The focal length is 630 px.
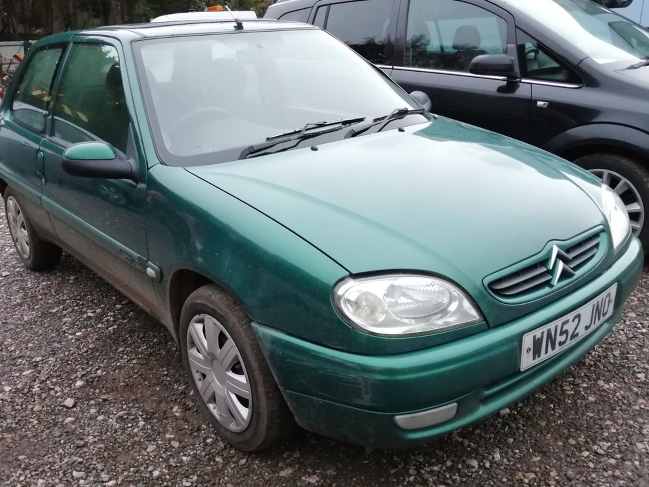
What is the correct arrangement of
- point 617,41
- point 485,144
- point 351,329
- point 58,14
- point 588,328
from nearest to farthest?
point 351,329, point 588,328, point 485,144, point 617,41, point 58,14

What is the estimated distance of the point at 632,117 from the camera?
373cm

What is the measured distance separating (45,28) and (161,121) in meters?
25.3

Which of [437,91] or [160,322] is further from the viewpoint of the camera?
[437,91]

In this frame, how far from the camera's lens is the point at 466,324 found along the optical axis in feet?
6.41

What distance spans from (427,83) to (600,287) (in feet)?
8.84

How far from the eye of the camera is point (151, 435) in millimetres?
2604

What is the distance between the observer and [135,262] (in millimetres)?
2782

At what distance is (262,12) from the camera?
22.1 meters

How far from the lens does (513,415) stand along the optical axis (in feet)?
8.44

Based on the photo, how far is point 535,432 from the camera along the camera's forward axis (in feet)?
8.13

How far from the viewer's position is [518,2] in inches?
170

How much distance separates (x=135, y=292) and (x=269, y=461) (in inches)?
41.6

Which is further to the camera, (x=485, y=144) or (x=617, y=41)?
(x=617, y=41)

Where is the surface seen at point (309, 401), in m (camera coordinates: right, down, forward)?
(-0.05, 0.51, 2.04)

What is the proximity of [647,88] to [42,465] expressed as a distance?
371 centimetres

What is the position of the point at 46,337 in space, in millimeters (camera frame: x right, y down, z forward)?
(-1558, 529, 3486)

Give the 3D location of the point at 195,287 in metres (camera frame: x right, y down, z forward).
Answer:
(-0.52, 0.18, 2.54)

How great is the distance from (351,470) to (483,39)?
323 centimetres

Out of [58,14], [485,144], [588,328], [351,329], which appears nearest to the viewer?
[351,329]

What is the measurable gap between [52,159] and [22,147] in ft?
1.83

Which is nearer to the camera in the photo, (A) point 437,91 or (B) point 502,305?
(B) point 502,305

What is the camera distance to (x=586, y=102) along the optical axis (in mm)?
3874
